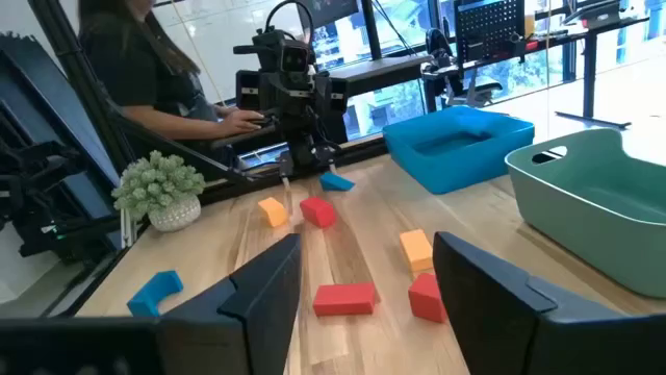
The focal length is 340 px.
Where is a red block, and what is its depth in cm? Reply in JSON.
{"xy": [427, 303], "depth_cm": 30.0}
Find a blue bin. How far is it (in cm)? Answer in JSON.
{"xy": [431, 141], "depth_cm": 74.5}
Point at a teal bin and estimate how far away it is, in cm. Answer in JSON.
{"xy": [609, 214], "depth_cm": 25.6}
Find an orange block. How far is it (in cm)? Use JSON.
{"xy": [272, 206], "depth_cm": 56.5}
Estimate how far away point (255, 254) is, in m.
0.494
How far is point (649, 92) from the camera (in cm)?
314.6
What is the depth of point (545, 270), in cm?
33.3
